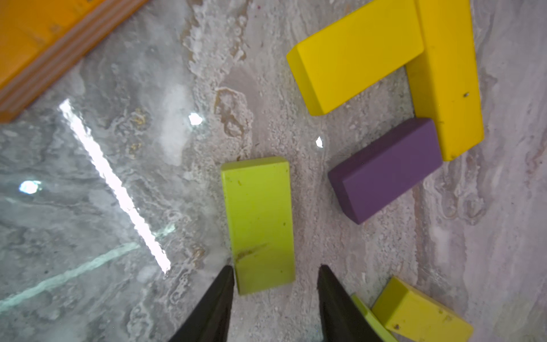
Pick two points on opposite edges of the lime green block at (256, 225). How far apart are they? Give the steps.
True size ≈ 2.9 cm
Edge pixels: (228, 229), (292, 221)
Size in pixels = √((292 − 228)² + (229 − 221)²) = 64 px
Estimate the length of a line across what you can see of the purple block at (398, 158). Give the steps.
True size ≈ 6.3 cm
Edge pixels: (338, 202), (436, 132)
Size in pixels = √((436 − 338)² + (202 − 132)²) = 120 px
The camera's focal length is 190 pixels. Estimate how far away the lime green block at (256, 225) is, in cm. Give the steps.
Distance = focal length × true size / size in pixels = 190 × 2.9 / 64 = 8.6 cm
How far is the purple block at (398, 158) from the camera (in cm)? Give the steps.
Distance = focal length × true size / size in pixels = 190 × 6.3 / 120 = 10.0 cm
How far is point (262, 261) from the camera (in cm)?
9.2
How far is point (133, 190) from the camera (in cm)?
8.7
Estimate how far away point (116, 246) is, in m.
0.090
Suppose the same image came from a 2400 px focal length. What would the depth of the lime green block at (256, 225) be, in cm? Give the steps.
Distance = focal length × true size / size in pixels = 2400 × 2.9 / 64 = 108.8 cm
